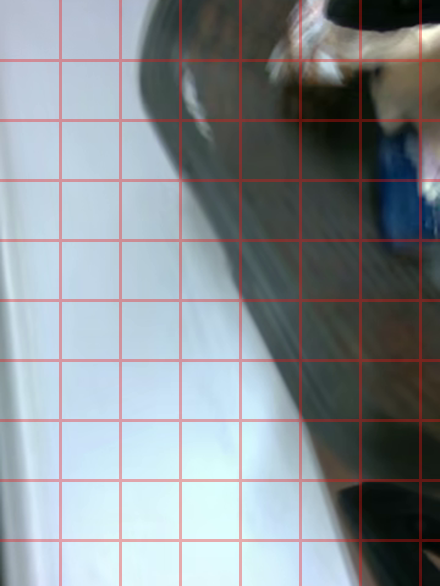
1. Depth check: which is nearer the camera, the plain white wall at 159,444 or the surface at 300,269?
the surface at 300,269
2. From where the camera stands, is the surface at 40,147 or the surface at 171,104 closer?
the surface at 171,104
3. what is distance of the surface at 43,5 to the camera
62.7 cm
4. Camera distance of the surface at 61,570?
32.4 cm
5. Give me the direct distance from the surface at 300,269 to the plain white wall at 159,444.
24.6 cm
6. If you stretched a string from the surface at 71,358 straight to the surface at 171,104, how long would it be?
27.1 cm
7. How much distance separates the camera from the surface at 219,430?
47.5 cm
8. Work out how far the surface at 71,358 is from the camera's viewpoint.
40.8 cm
